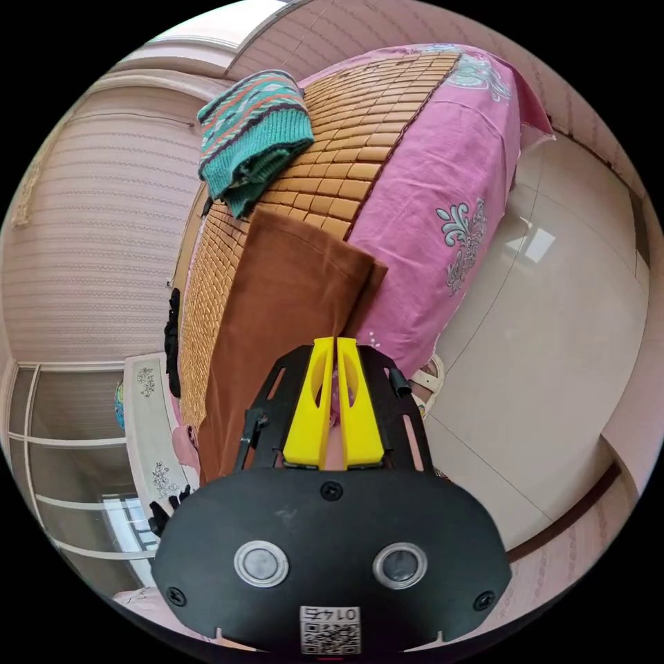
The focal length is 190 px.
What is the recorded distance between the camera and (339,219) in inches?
6.85

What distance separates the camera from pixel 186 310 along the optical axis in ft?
2.438

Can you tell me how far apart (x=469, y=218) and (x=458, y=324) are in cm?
46.3

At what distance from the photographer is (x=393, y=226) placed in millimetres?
143

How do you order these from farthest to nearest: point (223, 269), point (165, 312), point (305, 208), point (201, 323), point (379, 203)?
point (165, 312)
point (201, 323)
point (223, 269)
point (305, 208)
point (379, 203)

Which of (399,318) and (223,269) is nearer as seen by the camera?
(399,318)

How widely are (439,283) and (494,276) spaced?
48.3 centimetres

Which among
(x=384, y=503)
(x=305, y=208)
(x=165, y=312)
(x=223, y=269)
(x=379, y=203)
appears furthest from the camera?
(x=165, y=312)

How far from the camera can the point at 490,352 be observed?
0.449 meters

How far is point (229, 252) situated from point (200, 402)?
21.01 inches

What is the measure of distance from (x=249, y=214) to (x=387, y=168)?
29.6 cm

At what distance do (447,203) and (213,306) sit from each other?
1.708ft

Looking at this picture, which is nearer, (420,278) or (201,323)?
(420,278)

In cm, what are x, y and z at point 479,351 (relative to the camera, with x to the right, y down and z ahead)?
(42.9, 3.7, 47.1)

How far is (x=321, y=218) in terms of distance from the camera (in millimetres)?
190

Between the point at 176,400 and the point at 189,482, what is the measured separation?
2.059 ft

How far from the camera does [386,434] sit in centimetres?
6.5

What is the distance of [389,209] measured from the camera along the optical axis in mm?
142

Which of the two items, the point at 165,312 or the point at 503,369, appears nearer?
the point at 503,369

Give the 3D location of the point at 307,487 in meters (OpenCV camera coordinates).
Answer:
(-0.007, 0.041, 0.044)

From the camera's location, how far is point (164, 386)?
132.2cm

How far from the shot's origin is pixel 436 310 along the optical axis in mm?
187

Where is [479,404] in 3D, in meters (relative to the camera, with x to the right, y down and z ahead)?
(0.441, 0.198, 0.464)
